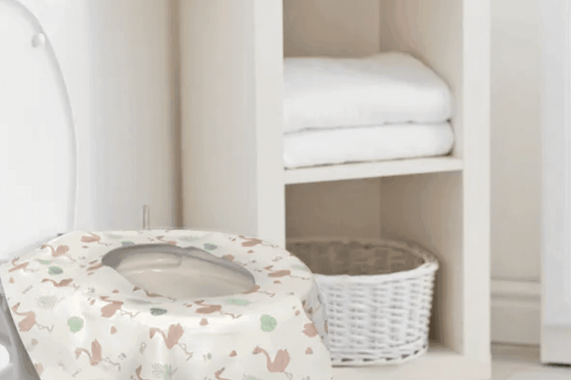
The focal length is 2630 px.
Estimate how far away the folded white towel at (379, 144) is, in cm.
475.0
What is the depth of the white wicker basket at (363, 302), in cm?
482.8
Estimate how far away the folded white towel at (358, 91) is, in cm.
476.1
